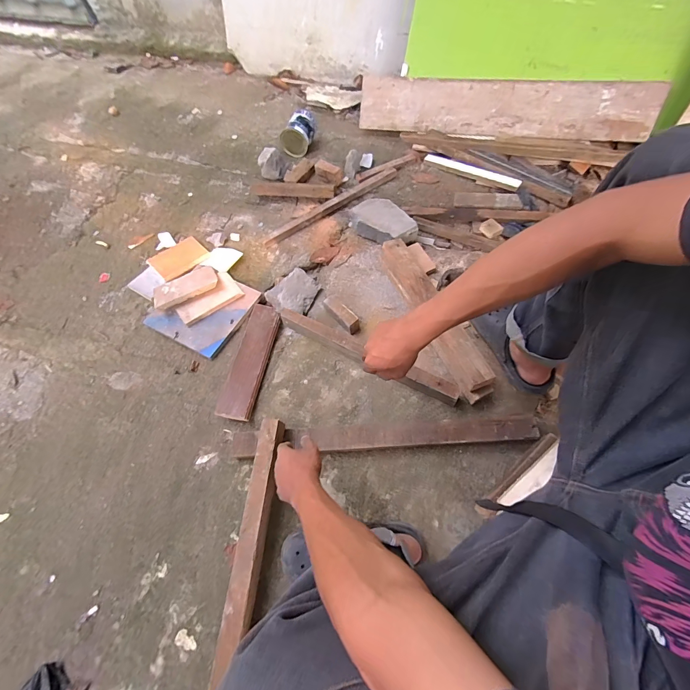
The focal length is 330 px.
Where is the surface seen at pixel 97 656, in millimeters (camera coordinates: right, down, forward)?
(-482, 606, 651)

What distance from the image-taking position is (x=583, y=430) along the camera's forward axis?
1.347ft

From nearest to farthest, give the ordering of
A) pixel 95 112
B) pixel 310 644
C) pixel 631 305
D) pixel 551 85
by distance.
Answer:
pixel 310 644
pixel 631 305
pixel 551 85
pixel 95 112

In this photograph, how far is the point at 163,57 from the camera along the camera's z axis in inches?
66.03

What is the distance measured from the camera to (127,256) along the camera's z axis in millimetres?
1130

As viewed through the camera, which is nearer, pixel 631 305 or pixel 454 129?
pixel 631 305

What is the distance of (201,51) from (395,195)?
1373 millimetres

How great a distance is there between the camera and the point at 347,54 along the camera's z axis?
1.471 m

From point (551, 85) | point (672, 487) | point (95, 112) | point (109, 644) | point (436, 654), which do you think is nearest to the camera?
point (436, 654)

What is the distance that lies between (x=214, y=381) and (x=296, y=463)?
0.457 m

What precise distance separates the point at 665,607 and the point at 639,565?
3.8 centimetres

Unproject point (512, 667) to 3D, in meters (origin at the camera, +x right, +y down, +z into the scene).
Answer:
(0.134, 0.257, 0.267)

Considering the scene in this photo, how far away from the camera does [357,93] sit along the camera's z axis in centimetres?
146.1

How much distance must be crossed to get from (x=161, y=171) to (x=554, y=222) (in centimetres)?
147.2

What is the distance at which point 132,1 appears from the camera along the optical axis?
5.224 ft

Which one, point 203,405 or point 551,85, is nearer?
point 203,405

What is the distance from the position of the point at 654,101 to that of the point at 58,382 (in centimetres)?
212.7

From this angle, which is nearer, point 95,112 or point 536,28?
point 536,28

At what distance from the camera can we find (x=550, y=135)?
48.89 inches

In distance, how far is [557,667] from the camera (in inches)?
10.72

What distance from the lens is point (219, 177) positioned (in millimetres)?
1290

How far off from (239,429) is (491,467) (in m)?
0.600

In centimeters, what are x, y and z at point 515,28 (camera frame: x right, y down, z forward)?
(62.0, -115.2, 121.8)
